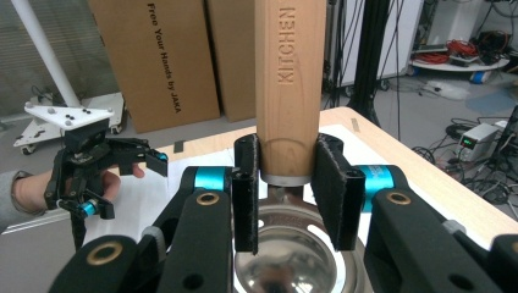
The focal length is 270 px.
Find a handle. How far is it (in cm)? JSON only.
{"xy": [290, 20], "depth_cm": 8.9}
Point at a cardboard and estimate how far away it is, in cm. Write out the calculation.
Location: (153, 31)
Edge pixels: (112, 66), (209, 52)
Span in the image = sqrt((209 - 112)^2 + (66 - 52)^2) = 98 px
Physical span ≈ 61.9 cm
Distance = focal length * physical span / span in the image = 270 * 61.9 / 98 = 170.5 cm
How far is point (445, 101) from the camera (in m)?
2.04
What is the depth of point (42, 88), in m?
2.27
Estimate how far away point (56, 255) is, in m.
1.14
